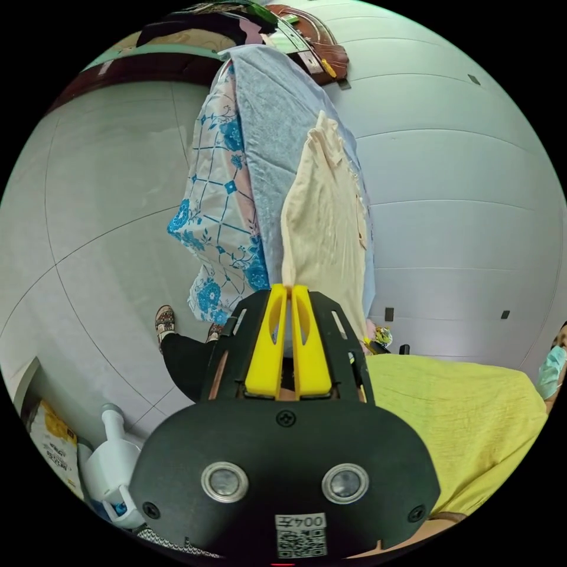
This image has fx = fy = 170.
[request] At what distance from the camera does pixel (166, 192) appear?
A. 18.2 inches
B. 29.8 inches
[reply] B
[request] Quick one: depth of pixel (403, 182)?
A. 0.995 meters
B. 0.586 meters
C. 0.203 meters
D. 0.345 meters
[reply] A
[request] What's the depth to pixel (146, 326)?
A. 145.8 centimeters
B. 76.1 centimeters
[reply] B
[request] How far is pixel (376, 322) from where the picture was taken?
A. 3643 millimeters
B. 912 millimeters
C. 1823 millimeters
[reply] C
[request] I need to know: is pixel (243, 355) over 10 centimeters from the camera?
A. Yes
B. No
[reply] B
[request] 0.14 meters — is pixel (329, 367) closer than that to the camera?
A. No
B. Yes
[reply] B
